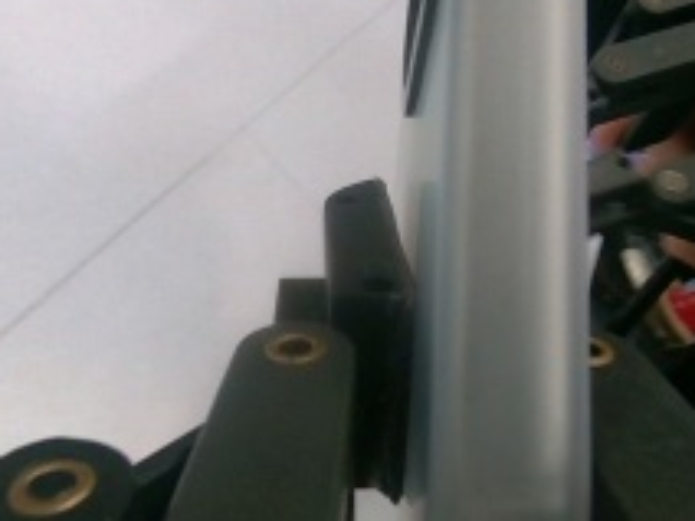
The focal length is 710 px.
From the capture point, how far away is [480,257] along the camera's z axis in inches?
2.55

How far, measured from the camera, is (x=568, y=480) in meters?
0.059

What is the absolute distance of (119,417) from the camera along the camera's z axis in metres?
0.205

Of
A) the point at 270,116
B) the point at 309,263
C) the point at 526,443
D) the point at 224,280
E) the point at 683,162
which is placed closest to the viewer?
the point at 526,443

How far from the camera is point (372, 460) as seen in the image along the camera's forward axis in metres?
0.086

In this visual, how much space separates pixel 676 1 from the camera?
172mm

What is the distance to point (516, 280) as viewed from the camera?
0.064 m

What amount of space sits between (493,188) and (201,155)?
0.725 ft

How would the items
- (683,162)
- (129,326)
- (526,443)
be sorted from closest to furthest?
(526,443) → (683,162) → (129,326)

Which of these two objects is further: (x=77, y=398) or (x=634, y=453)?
(x=77, y=398)

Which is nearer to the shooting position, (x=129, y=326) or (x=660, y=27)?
(x=660, y=27)

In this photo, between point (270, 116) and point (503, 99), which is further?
point (270, 116)

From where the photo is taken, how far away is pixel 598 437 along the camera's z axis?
0.067 m

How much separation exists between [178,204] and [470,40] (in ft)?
0.650

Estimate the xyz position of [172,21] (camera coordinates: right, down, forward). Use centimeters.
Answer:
(-7.2, -9.8, 29.8)

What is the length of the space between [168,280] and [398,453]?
0.168m

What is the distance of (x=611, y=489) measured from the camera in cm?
6.0

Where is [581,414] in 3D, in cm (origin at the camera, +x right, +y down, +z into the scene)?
(2.0, 1.3, 6.1)

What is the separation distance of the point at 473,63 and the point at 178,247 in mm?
191

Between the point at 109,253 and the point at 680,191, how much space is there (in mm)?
166

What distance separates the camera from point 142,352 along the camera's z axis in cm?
22.0

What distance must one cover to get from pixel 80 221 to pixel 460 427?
19.3 centimetres

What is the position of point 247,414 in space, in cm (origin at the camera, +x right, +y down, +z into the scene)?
(-1.0, 1.5, 6.9)
